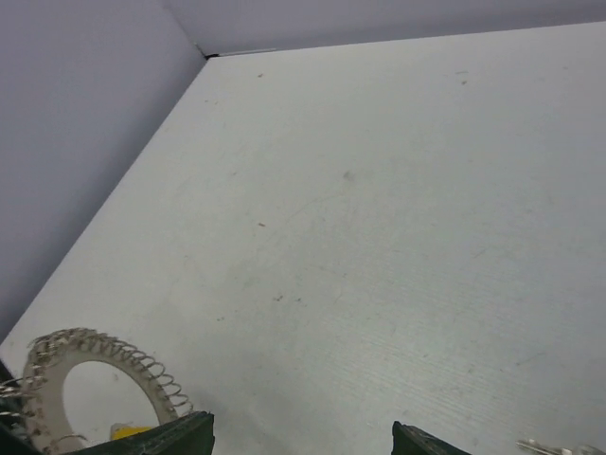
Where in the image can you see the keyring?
(90, 374)

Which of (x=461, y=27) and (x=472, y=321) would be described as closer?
(x=472, y=321)

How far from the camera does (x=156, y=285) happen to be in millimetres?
521

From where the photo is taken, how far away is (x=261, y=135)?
0.559 metres

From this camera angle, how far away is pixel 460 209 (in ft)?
1.177

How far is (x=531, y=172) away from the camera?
34.1cm

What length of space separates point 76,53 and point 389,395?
0.738 meters

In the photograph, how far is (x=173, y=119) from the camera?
71.4cm

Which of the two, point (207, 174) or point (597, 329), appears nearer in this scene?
point (597, 329)

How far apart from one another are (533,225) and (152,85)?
2.438 feet

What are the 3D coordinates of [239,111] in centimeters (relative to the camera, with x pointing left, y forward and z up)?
(10.3, 61.8, 19.0)

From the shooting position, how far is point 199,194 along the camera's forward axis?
56.7 cm

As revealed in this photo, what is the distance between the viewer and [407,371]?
31.7 cm

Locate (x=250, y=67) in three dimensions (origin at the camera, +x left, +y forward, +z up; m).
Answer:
(0.091, 0.665, 0.283)

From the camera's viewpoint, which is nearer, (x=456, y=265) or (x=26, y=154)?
(x=456, y=265)

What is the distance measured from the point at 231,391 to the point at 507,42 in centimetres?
49.2

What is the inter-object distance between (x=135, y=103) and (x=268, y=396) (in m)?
0.647

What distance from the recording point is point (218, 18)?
2.323 ft
